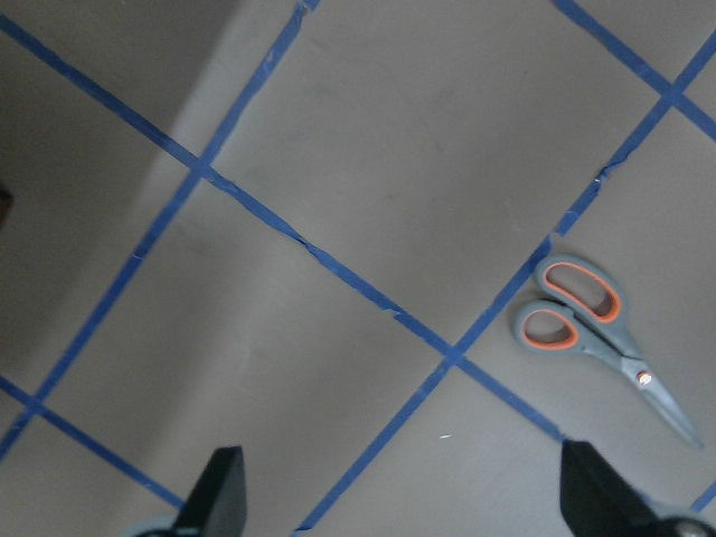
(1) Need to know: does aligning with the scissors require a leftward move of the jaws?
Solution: Nope
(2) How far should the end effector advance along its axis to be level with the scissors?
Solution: About 9.2in
